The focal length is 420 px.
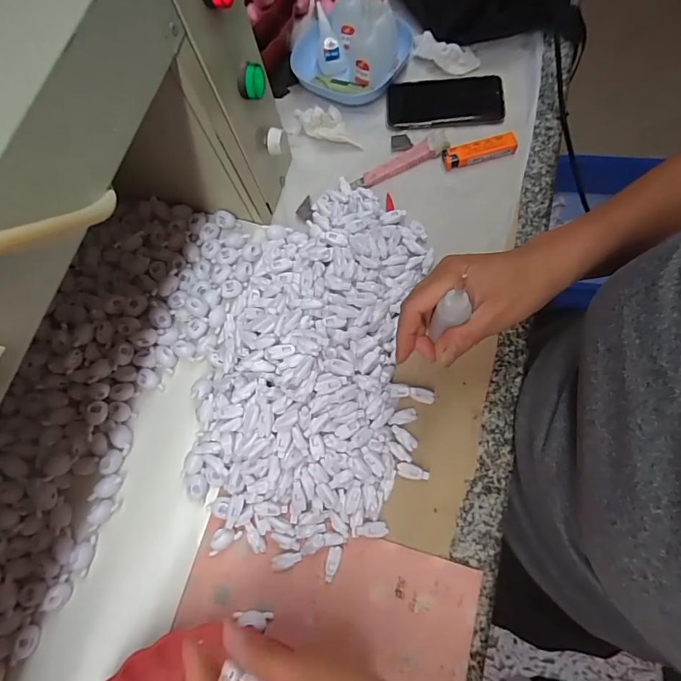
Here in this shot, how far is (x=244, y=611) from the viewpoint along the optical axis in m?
0.363

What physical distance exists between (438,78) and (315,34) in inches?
6.50

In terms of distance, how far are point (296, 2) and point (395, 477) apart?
59.0 cm

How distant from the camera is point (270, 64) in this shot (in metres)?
0.512

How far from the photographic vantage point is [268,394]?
1.198ft

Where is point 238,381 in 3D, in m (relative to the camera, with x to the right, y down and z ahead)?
(-0.099, 0.040, 0.404)

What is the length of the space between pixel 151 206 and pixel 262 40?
0.758 ft

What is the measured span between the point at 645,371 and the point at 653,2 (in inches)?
41.65

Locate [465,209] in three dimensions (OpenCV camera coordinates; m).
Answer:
(0.140, -0.146, 0.466)

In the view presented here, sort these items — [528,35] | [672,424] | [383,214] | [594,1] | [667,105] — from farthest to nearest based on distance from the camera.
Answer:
[667,105] > [594,1] > [528,35] > [383,214] > [672,424]

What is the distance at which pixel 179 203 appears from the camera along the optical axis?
0.478 metres

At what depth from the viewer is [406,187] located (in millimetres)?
478

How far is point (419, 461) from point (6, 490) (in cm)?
38.3

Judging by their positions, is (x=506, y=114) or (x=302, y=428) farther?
(x=506, y=114)

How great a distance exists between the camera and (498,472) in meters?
0.379

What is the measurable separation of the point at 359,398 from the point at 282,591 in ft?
0.599

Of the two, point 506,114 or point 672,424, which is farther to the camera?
point 506,114

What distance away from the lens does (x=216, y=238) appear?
0.454 metres

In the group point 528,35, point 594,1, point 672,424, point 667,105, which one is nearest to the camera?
point 672,424

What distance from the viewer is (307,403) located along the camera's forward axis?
0.370 metres

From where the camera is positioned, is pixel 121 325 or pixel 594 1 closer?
pixel 121 325

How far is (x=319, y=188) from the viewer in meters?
0.496

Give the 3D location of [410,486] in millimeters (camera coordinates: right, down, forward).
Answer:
(65, 134, 383)
